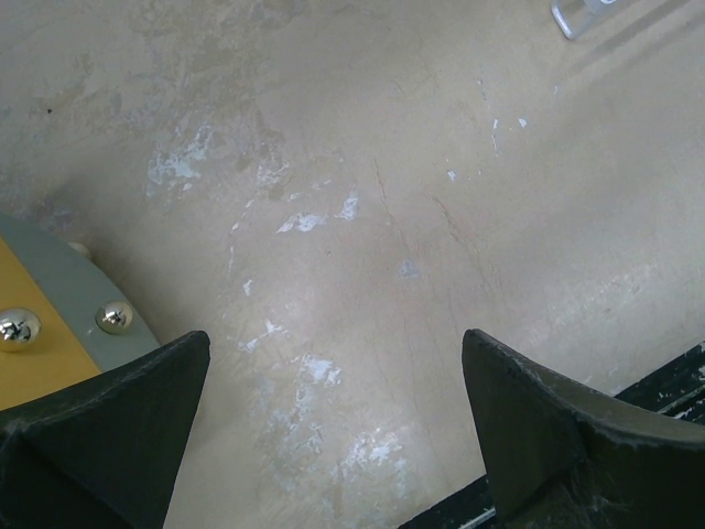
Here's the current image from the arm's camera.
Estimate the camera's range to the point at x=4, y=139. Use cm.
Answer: 36 cm
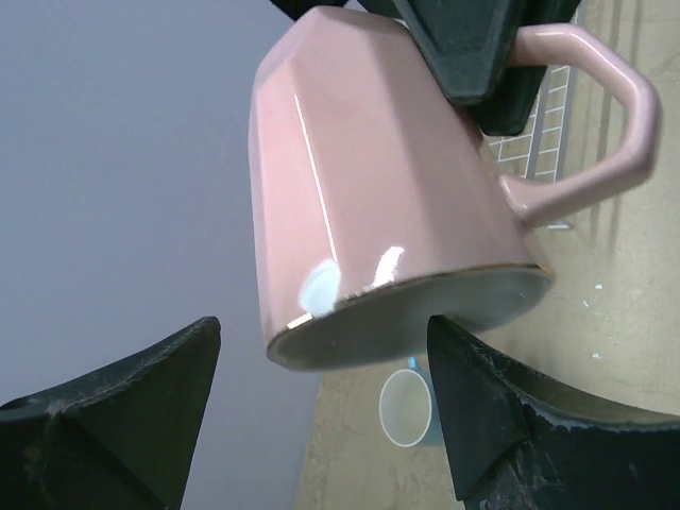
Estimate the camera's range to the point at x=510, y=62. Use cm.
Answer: 11 cm
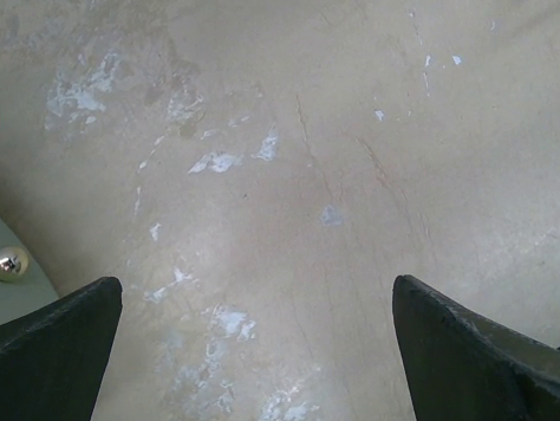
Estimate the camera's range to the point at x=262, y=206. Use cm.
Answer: 35 cm
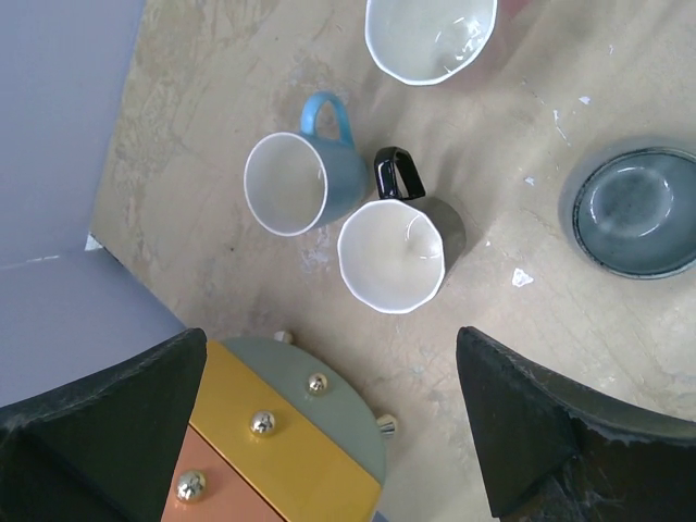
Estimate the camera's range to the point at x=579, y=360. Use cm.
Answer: 37 cm
